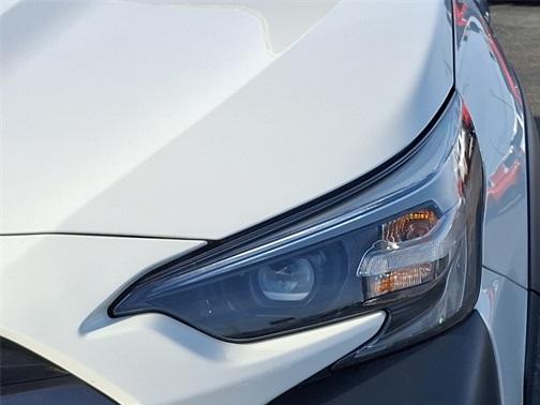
Estimate depth: the headlight lens at (345, 257). 1.88 m
